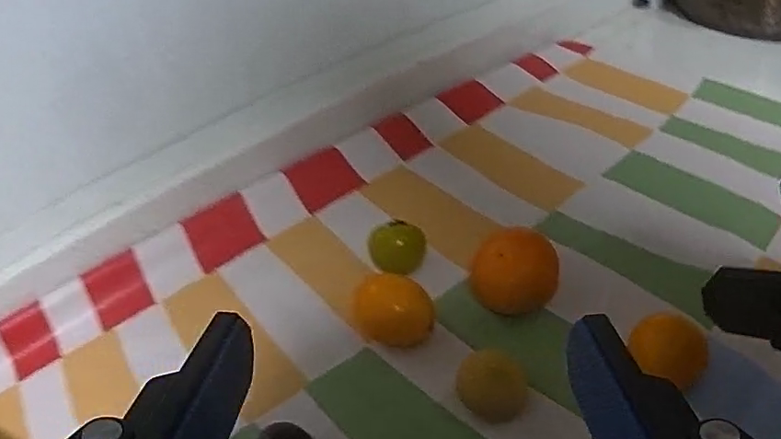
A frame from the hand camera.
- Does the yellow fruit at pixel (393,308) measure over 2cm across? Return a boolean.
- True
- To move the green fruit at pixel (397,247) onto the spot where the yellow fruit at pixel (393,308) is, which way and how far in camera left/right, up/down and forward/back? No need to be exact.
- Left by 0cm, down by 2cm and back by 4cm
